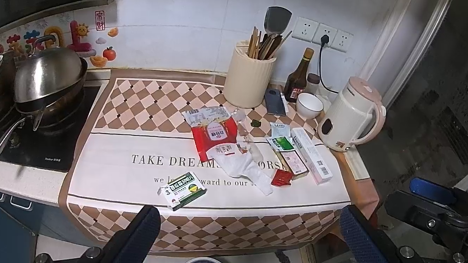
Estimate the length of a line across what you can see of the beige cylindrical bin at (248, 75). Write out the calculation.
Real span ≈ 15.1 cm
Edges: (228, 69), (268, 82)
Apparent span = √((268 - 228)² + (82 - 69)²) = 42 px
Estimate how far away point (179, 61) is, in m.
0.80
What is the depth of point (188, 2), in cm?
61.5
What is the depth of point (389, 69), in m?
0.71
